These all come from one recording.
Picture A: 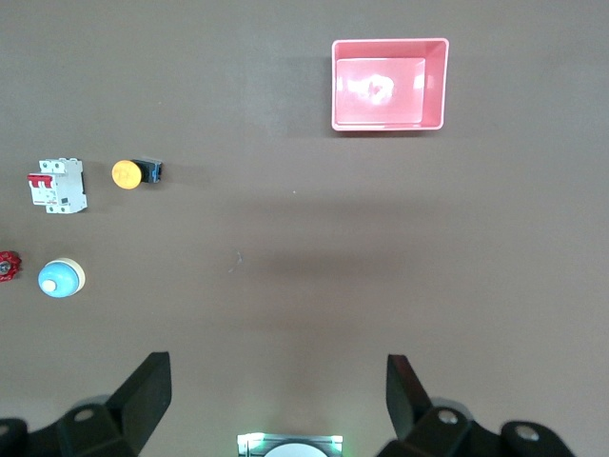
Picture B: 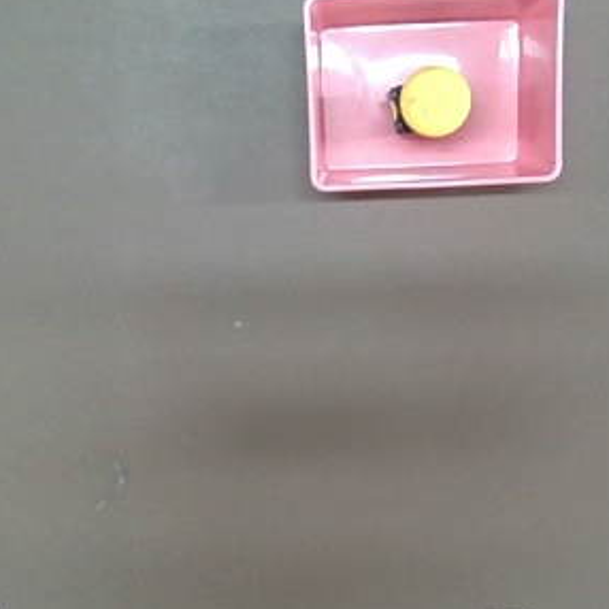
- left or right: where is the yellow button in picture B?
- Right.
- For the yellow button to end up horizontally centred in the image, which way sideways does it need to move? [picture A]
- Right.
